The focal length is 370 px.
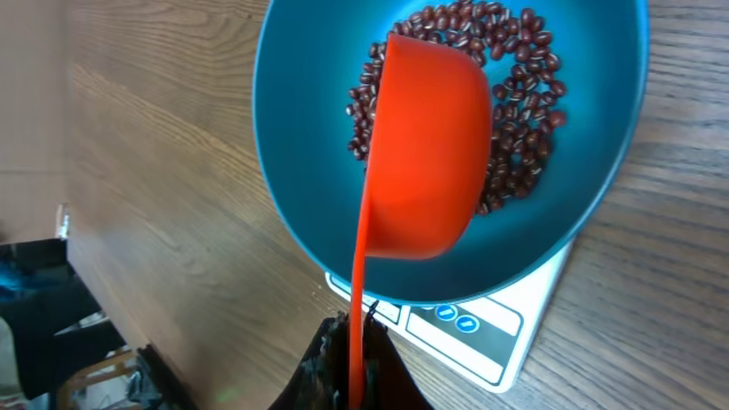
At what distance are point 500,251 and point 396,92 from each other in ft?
0.29

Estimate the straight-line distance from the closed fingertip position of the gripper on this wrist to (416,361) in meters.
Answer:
0.20

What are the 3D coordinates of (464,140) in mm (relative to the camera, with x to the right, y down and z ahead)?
(27, -16, 97)

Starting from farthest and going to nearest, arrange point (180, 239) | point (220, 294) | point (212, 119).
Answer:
point (180, 239) > point (220, 294) > point (212, 119)

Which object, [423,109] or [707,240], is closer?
[423,109]

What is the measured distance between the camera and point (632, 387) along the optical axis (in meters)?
0.19

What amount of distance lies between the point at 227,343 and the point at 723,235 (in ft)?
1.46

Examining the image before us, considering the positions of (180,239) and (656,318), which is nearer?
(656,318)

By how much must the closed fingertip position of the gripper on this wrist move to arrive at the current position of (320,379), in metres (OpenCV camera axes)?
(-0.007, -0.005, -0.032)

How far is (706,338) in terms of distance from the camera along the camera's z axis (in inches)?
6.72

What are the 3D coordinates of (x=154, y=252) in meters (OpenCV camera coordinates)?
(-0.300, 0.071, 0.532)

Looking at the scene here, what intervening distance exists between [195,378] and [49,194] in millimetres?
561

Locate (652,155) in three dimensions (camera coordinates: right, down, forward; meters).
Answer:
(0.140, -0.023, 0.176)

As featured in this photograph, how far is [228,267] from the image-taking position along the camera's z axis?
41.4 centimetres

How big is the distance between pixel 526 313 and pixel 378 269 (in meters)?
0.09

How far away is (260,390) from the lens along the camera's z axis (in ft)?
1.31

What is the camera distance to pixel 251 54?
0.35 metres

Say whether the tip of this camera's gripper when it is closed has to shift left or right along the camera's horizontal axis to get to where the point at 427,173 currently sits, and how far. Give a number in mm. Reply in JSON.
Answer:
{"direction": "right", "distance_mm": 17}

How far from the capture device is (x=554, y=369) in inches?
8.38

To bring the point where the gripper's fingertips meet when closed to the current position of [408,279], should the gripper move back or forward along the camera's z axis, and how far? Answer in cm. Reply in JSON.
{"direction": "forward", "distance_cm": 7.2}

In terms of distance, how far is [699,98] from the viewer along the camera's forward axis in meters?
0.16

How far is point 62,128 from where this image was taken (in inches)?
28.78

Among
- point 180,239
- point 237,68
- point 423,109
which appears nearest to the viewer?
point 423,109

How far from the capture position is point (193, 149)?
0.44 meters

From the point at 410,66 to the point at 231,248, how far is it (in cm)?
35.7

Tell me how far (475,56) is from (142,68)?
0.48 metres

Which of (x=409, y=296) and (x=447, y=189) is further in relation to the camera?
(x=409, y=296)
